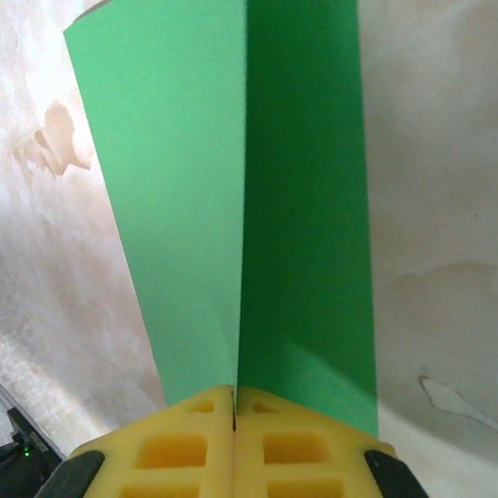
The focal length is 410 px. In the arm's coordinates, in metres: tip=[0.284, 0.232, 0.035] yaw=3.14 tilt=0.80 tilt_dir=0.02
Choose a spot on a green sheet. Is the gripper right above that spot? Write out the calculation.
Green sheet: at (223, 103)
Spot straight below the gripper: (293, 360)
Offset right in the image ≈ -0.024 m
Offset up in the image ≈ 0.062 m
Image right, in the arm's axes = (cos(yaw), sin(yaw)) = (cos(3.14), sin(3.14)) = (-1.000, 0.002)
Image up, in the arm's axes = (-sin(yaw), cos(yaw)) = (-0.002, -1.000)
Move = offset right × image right + offset up × image up = -0.024 × (-1.000, 0.002) + 0.062 × (-0.002, -1.000) = (0.024, -0.062) m
Goal = tip + move = (0.284, 0.232) + (0.024, -0.062) = (0.308, 0.170) m
Length of the move = √(0.024² + (-0.062)²) = 0.066 m
Lined up (within 0.02 m)? 0.066 ≥ 0.02, so no
